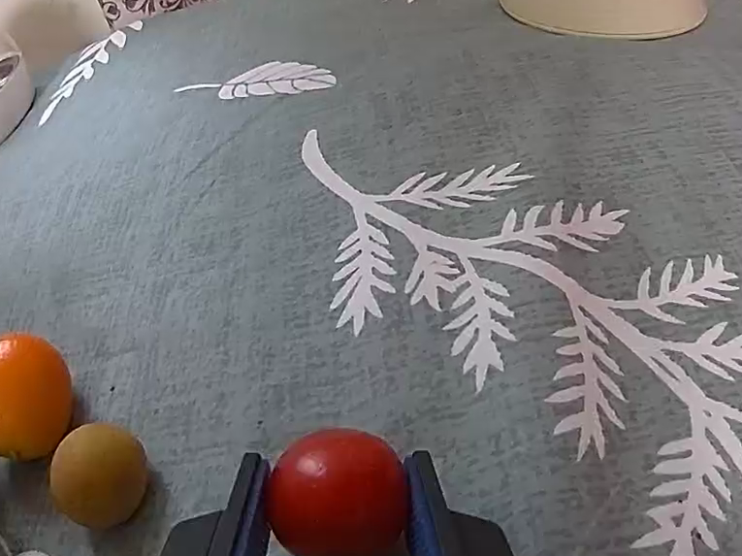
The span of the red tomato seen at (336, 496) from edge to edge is 28 mm.
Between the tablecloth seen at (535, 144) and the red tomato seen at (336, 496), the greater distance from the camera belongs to the tablecloth.
